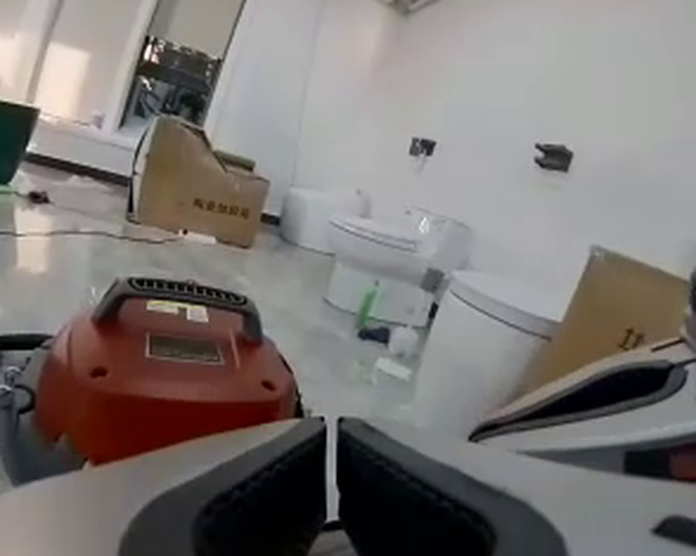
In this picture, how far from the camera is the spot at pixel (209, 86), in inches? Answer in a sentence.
The spot at pixel (209, 86) is at a depth of 114.5 in.
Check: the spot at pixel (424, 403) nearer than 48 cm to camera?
no
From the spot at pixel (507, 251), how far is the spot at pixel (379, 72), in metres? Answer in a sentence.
A string stretched from the spot at pixel (507, 251) to the spot at pixel (379, 72) would measure 2.475 m.
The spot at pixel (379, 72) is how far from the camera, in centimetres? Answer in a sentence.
The distance from the camera to the spot at pixel (379, 72) is 326.4 cm.
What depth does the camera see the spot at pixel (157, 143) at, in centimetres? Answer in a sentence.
The distance from the camera to the spot at pixel (157, 143) is 184.0 cm.
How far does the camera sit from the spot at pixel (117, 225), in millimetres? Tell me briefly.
The spot at pixel (117, 225) sits 1779 mm from the camera.
